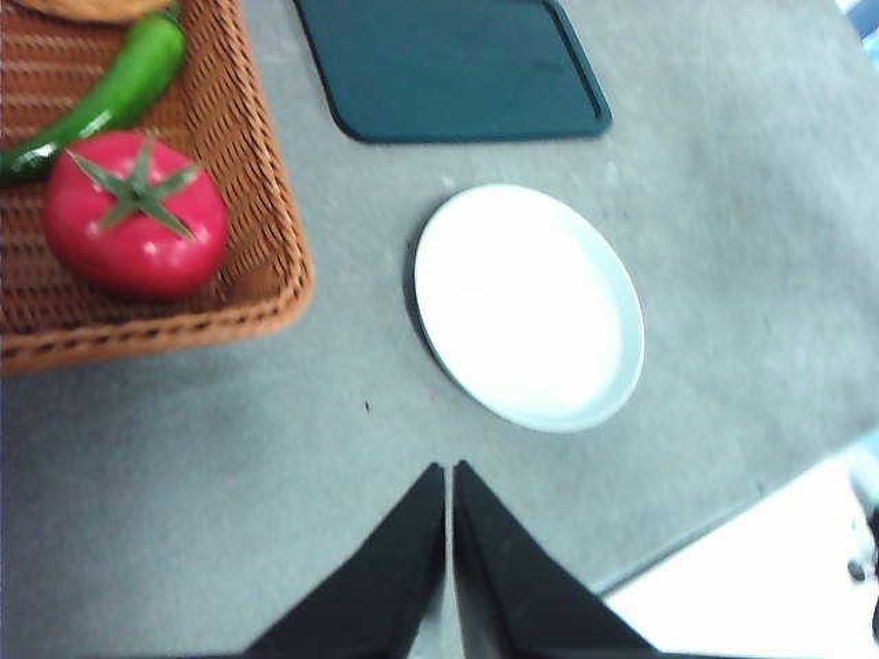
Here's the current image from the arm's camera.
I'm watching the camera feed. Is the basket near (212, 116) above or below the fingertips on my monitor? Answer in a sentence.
The basket near (212, 116) appears above the fingertips in the image.
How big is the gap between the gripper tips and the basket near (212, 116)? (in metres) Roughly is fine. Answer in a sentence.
The gap is 0.32m.
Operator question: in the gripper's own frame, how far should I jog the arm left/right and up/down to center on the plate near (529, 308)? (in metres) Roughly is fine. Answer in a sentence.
Move 0.06m to the right and 0.07m down.
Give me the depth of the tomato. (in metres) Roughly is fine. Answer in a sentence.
The depth is 0.28m.
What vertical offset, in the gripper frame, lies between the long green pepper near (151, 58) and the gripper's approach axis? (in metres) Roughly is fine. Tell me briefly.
Estimate: 0.09m up.
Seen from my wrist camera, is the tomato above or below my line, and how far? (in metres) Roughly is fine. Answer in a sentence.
Jog 0.02m up.
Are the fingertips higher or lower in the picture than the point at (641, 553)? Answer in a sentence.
The fingertips are higher in the picture.
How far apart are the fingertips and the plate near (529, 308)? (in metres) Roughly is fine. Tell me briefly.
My estimate: 0.34m.
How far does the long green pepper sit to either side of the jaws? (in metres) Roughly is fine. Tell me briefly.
About 0.17m to the left.
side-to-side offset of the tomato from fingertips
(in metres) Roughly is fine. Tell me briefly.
Looks like 0.14m to the left.
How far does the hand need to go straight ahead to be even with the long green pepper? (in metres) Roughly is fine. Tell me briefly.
Around 0.28m forward.
